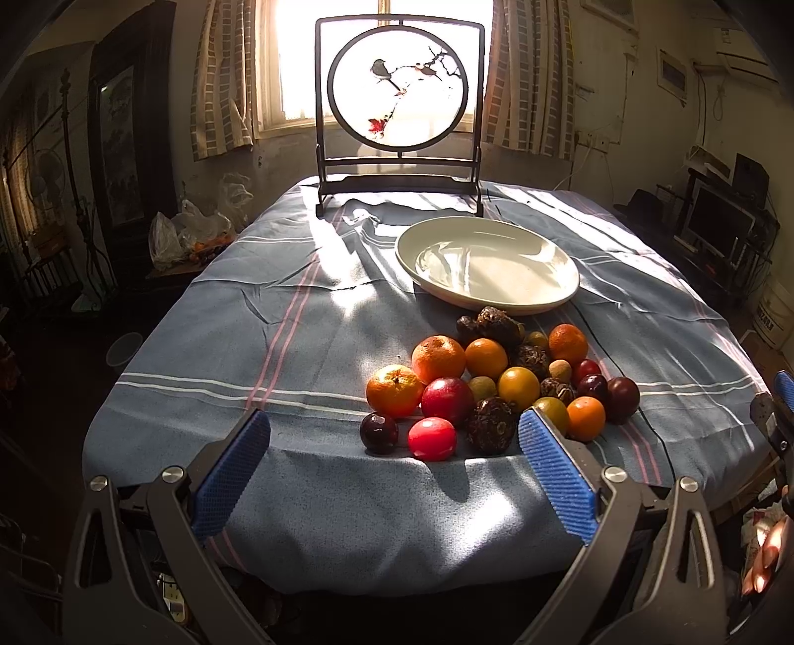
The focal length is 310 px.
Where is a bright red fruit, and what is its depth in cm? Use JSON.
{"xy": [431, 437], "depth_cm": 19.1}
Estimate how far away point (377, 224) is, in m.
0.539
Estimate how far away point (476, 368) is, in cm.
25.0
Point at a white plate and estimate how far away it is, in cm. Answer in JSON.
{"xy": [472, 263], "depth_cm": 41.9}
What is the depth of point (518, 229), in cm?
46.7
